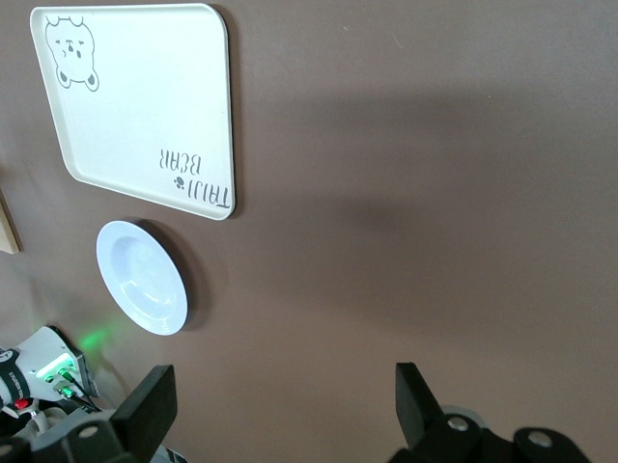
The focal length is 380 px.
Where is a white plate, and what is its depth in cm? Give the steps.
Position in the image: (142, 279)
Edges: (106, 224), (177, 331)
Apparent size = sqrt((177 - 106)^2 + (331 - 224)^2) = 128 px
Actual size ≈ 21.8 cm
Distance from the camera = focal length * actual size / apparent size = 380 * 21.8 / 128 = 64.7 cm
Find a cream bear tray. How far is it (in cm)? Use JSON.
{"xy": [146, 95], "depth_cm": 51.7}
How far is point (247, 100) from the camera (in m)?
0.443
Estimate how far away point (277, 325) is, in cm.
56.3
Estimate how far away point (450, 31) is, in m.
0.319
